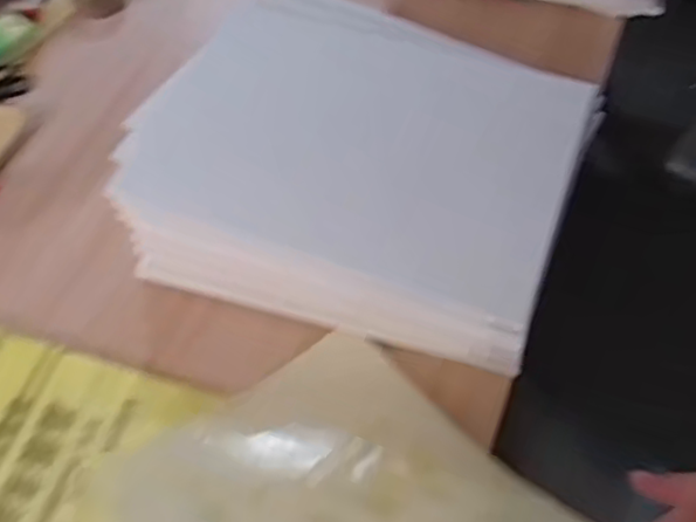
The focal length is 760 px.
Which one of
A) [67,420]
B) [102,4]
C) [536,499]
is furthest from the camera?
[102,4]

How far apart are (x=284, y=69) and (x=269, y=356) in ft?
0.920

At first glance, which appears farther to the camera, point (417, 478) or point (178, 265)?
point (178, 265)

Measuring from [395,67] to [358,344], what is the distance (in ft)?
0.894

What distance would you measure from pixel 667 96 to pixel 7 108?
4.904 ft

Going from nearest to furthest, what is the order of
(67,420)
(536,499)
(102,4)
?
(536,499) < (67,420) < (102,4)

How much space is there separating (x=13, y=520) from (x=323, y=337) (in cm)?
29.4

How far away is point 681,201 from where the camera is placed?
5.792ft

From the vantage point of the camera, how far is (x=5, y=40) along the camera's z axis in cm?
90.7

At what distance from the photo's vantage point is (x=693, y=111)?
1.824 meters

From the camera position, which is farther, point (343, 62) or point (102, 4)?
point (102, 4)

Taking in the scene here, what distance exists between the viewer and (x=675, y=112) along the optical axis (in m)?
1.818

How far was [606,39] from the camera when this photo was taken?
3.145 ft

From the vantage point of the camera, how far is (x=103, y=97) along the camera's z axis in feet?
2.967

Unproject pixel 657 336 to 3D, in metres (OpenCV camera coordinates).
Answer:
(0.733, 0.174, 1.810)

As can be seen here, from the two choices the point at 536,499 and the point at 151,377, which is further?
the point at 151,377

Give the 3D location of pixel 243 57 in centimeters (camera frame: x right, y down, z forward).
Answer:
(-10.5, -20.5, 74.4)

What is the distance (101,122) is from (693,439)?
156.1 centimetres

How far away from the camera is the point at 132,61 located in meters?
0.934

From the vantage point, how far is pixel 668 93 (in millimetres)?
1774

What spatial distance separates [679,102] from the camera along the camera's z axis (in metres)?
1.794

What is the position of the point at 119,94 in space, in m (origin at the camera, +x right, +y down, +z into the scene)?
(-0.281, -0.206, 0.915)

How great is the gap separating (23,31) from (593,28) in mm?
725
